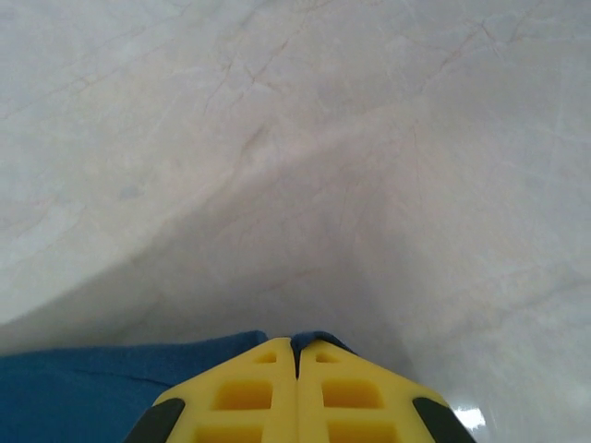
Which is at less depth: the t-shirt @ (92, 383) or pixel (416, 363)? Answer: pixel (416, 363)
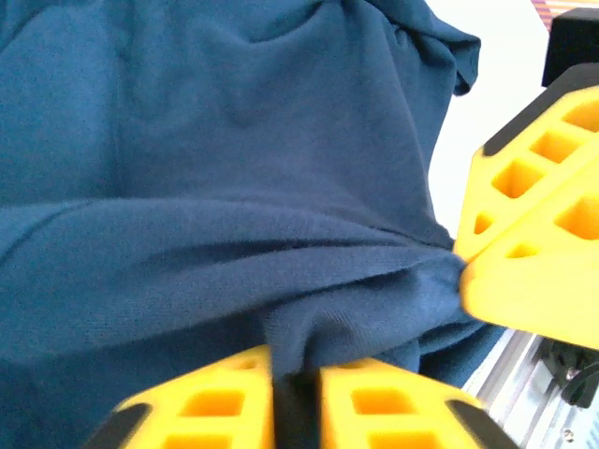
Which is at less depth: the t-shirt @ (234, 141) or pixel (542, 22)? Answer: the t-shirt @ (234, 141)
